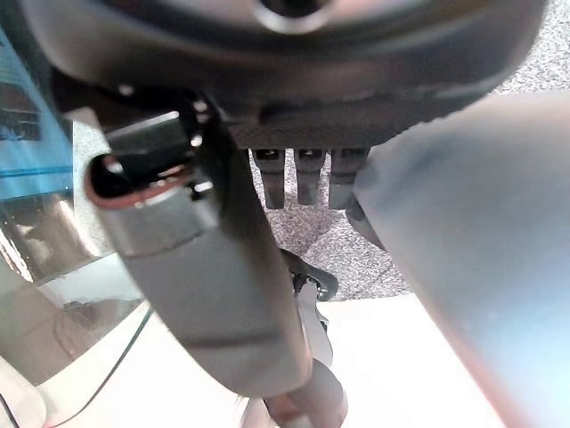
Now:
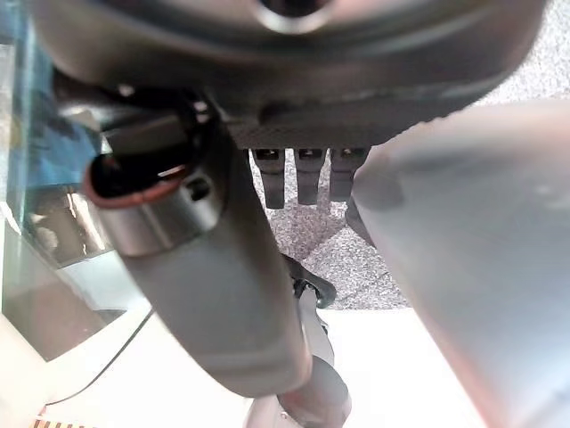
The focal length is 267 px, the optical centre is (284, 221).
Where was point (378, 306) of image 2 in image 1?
[381, 294]
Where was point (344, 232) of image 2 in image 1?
[342, 221]
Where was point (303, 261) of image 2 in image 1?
[301, 254]
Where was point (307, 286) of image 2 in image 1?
[308, 280]
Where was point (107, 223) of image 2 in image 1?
on the gripper
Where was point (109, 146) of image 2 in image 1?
on the gripper
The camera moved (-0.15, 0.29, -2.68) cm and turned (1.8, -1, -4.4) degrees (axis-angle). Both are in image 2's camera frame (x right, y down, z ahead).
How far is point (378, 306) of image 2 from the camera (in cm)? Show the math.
Same point in image 1: (381, 294)
Lens distortion: small
With the camera's turn undone = (381, 294) rotated by (-1.8, 1, 4.4) degrees = (381, 311)
Shift in y = 311 - 306 = 5 px, too small to triangulate
Estimated depth ~ 61.3 cm
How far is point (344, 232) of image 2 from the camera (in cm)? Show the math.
Same point in image 1: (342, 221)
Lens distortion: small
With the camera's turn undone = (342, 221) rotated by (-1.8, 1, 4.4) degrees = (346, 234)
Shift in x = 346 - 344 = 2 px, too small to triangulate
Estimated depth ~ 58.5 cm
